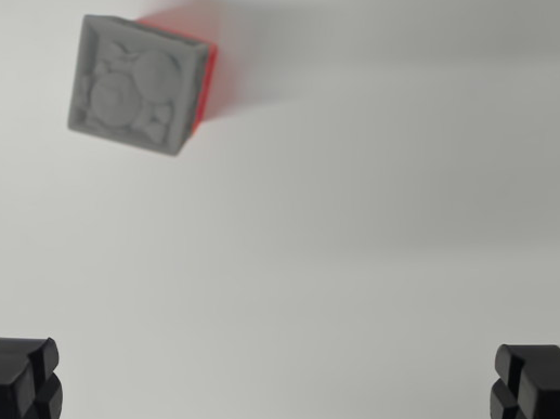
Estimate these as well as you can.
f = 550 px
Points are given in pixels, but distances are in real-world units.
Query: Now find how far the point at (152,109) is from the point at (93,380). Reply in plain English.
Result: As the crow flies, the point at (93,380) to the point at (152,109) is 0.261 m.
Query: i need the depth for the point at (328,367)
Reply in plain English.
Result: In this image, the depth of the point at (328,367) is roughly 0.436 m.
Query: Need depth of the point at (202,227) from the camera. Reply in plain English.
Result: The distance between the lens and the point at (202,227) is 0.399 m.
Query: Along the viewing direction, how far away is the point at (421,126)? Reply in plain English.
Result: From the viewpoint of this photo, the point at (421,126) is 0.380 m away.
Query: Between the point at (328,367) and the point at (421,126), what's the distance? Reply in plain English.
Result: The actual distance between the point at (328,367) and the point at (421,126) is close to 0.201 m.
